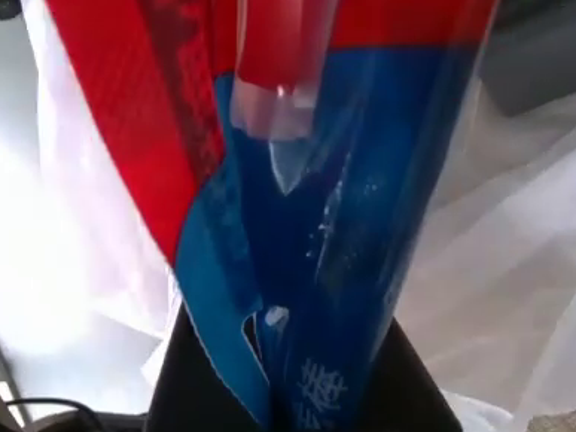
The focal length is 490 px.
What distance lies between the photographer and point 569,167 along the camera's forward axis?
202 millimetres

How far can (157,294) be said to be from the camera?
0.189m

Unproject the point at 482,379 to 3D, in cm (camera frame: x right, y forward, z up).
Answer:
(7.3, 19.4, -6.2)

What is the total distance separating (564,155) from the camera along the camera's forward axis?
0.680ft

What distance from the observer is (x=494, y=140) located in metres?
0.222

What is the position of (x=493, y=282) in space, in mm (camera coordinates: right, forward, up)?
(82, 210, -27)

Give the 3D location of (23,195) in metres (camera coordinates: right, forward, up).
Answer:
(-0.909, 1.568, 0.070)

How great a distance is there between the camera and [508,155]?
219 mm

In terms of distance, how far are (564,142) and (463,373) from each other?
0.322 feet

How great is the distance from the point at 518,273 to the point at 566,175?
41mm

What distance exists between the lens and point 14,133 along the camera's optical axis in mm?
1606

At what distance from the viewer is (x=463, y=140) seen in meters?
0.228

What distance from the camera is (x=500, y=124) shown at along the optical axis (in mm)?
220

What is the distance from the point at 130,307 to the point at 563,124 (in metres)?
0.185

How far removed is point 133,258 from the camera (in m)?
0.183
